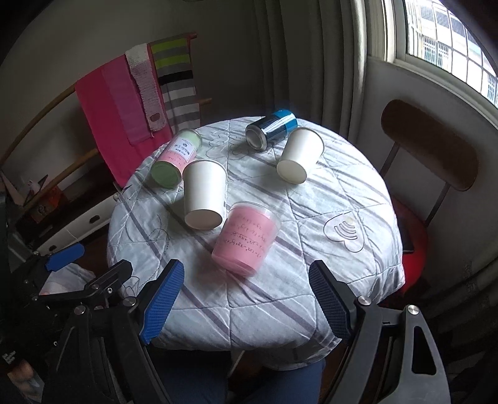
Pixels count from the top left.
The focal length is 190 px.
If pixel size alone were used to judge real size, would that method overestimate or underestimate the blue metal can near <270, 126> relative to the pink translucent plastic cup near <246, 241>?
=> Underestimate
Picture a shutter sliding up over the image from the bottom. Which gets covered first: the pink translucent plastic cup near <246, 241> or the blue metal can near <270, 126>?
=> The pink translucent plastic cup
If someone said the blue metal can near <270, 126> is farther from the camera than the pink translucent plastic cup near <246, 241>, would they be right or wrong?
=> Right
